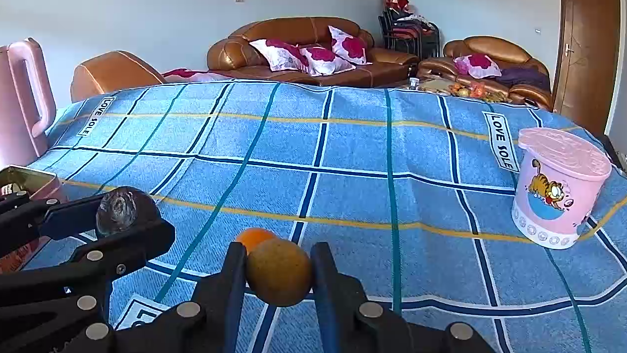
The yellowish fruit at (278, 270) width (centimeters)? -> 2.6 cm
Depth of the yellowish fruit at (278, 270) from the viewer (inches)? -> 4.1 in
